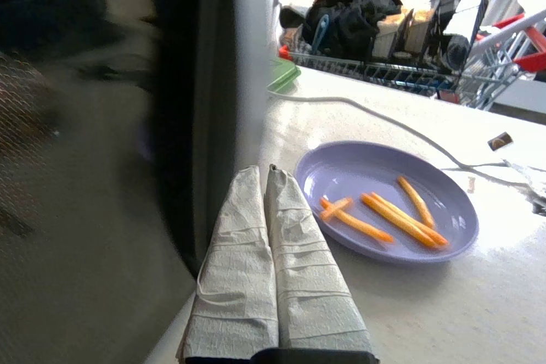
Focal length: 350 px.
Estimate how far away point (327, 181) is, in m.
0.407
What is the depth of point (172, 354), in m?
0.250
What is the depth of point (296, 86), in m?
0.592
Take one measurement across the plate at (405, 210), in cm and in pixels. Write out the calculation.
Physical size ≈ 18.7 cm
Endpoints: (295, 172), (476, 235)
Size in the image = √((476 − 295)² + (235 − 172)²) = 192 px
